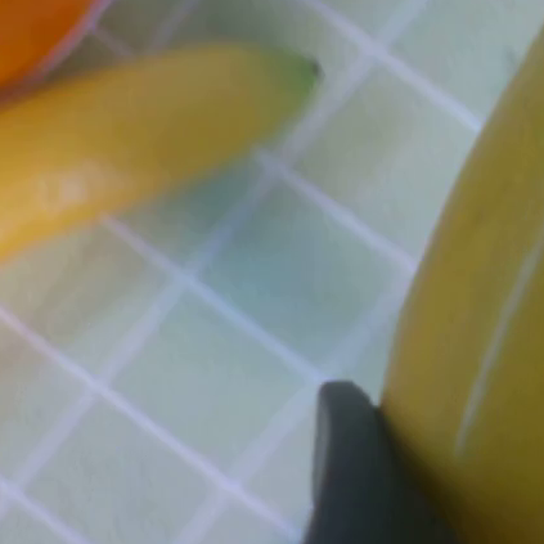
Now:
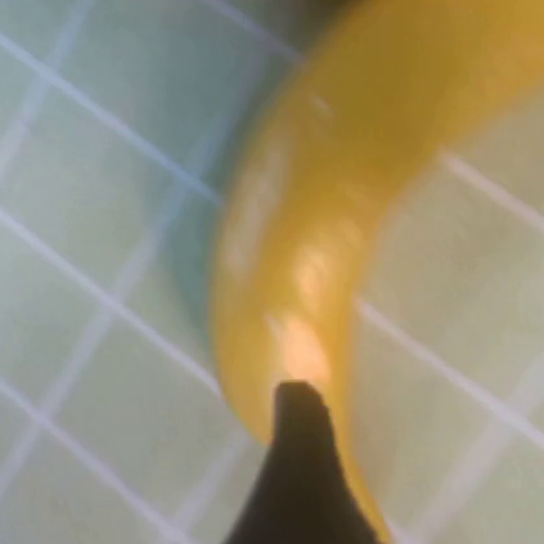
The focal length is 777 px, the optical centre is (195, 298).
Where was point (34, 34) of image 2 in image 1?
out of view
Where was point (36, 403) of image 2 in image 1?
out of view
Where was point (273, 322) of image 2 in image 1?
out of view
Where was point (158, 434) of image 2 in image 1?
out of view
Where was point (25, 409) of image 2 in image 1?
out of view
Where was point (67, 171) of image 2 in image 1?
out of view
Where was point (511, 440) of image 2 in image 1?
[13, 515]
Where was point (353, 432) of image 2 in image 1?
out of view
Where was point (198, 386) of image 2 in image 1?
out of view
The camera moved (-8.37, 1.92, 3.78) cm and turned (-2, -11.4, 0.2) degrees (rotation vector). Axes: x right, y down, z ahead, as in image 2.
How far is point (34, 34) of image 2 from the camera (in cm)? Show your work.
Same point in image 1: out of view, so can't triangulate
Depth by eye ≈ 22.2 cm
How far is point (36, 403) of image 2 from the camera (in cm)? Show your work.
Same point in image 1: out of view, so can't triangulate
Depth by eye ≈ 23.1 cm
